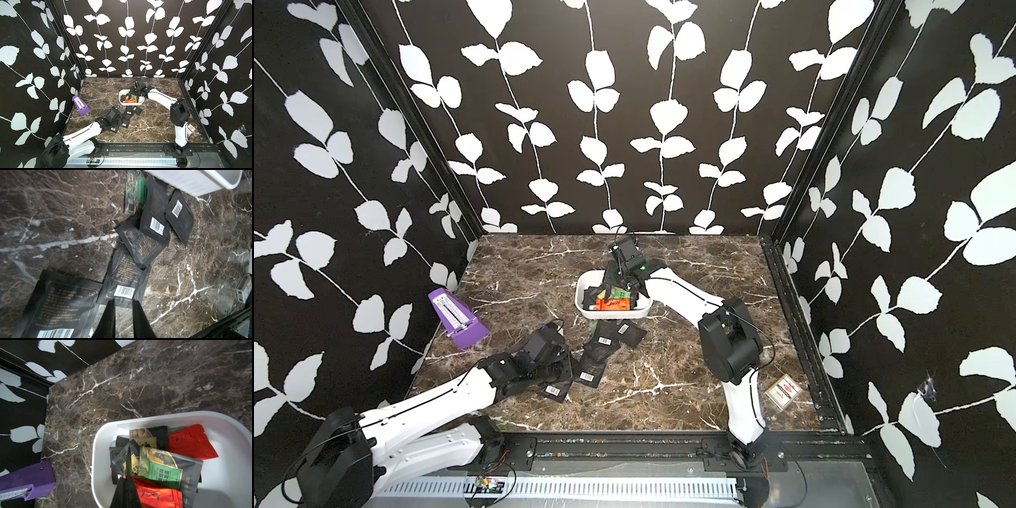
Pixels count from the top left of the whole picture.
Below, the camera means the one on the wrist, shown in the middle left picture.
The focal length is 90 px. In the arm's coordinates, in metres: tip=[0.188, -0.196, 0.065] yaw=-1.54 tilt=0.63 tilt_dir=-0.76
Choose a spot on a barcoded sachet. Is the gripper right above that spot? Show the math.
Barcoded sachet: at (125, 280)
Going straight down, the gripper lands at: (111, 286)
Error right in the picture ≈ 0.024 m
Error up in the picture ≈ 0.004 m
Picture right, in the arm's axes = (cos(yaw), sin(yaw)) = (cos(-1.54), sin(-1.54)) = (0.031, -1.000)
Picture up, in the arm's axes = (-sin(yaw), cos(yaw)) = (1.000, 0.031)
Move = error right × picture right + error up × picture up = 0.024 × (0.031, -1.000) + 0.004 × (1.000, 0.031) = (0.005, -0.024) m
Goal = tip + move = (0.188, -0.196) + (0.005, -0.024) = (0.193, -0.220) m
Distance to move = √(0.005² + (-0.024)²) = 0.025 m
Lined up (within 0.02 m)? 0.025 ≥ 0.02, so no
